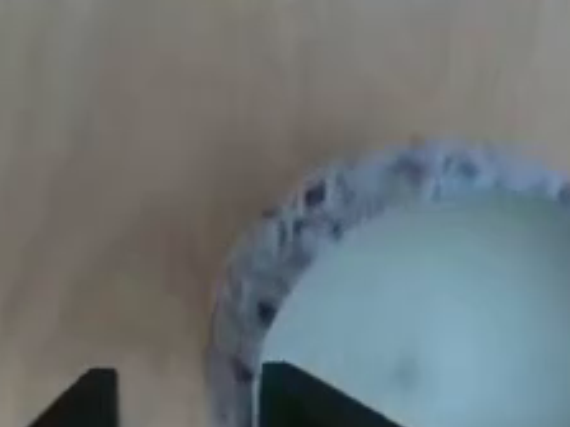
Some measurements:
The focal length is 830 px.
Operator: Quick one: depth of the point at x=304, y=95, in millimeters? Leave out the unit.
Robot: 137
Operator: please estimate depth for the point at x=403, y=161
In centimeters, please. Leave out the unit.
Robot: 11.4
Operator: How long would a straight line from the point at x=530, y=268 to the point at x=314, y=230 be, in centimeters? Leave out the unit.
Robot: 3.2
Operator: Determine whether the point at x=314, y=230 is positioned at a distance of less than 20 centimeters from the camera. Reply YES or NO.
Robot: YES.
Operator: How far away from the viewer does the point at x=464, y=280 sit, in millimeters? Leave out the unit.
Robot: 124
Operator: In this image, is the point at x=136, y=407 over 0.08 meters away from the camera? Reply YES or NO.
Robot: YES.
